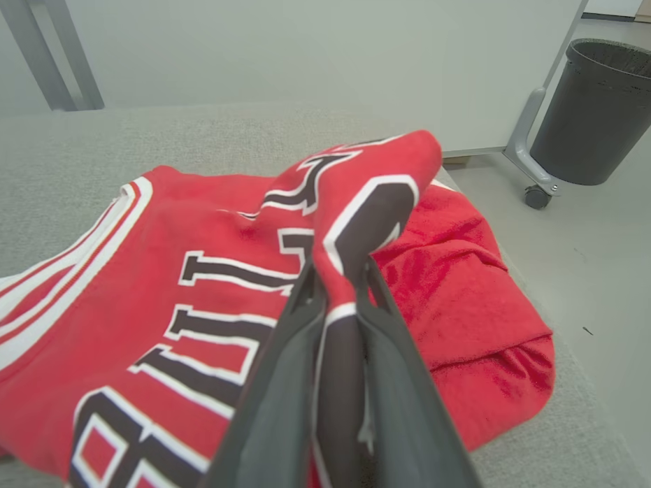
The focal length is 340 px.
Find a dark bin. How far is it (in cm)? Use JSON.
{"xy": [621, 81], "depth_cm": 76.5}
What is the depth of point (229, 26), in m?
0.564
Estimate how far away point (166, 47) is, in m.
0.564
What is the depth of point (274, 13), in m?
0.567
